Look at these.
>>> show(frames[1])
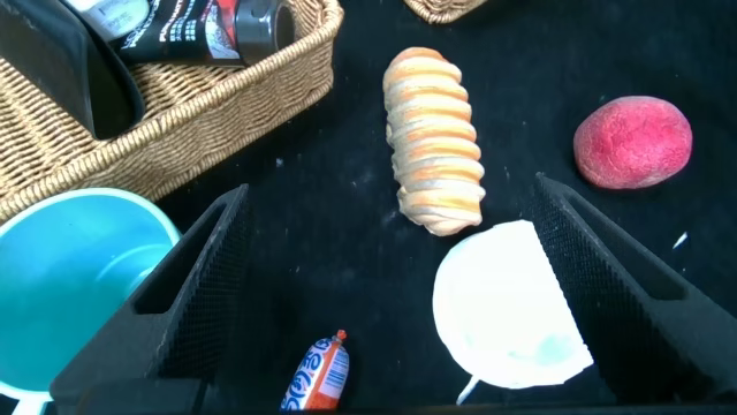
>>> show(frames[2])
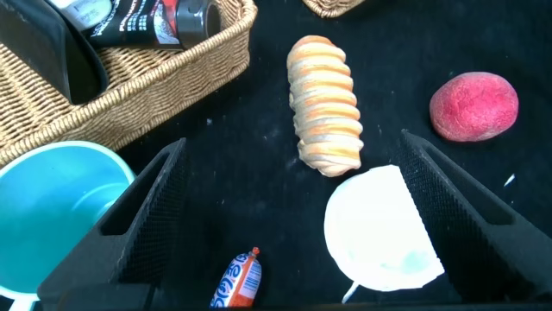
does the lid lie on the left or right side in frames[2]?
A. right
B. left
A

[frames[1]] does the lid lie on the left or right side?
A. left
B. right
B

